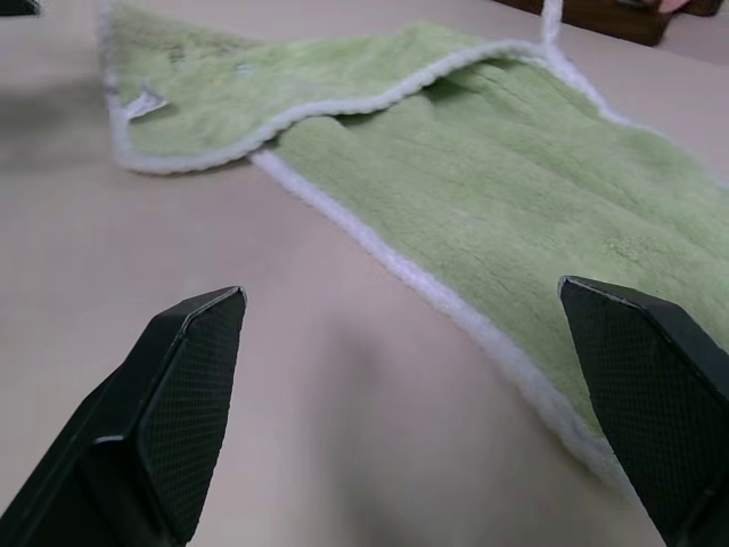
The estimated depth of the spot at <260, 109> from the camera is 0.28 meters.
The estimated distance from the spot at <347, 276> to the spot at <597, 393> is 0.11 meters.
As the crow flies, the spot at <379, 293> to the spot at <260, 109> is 0.16 meters.
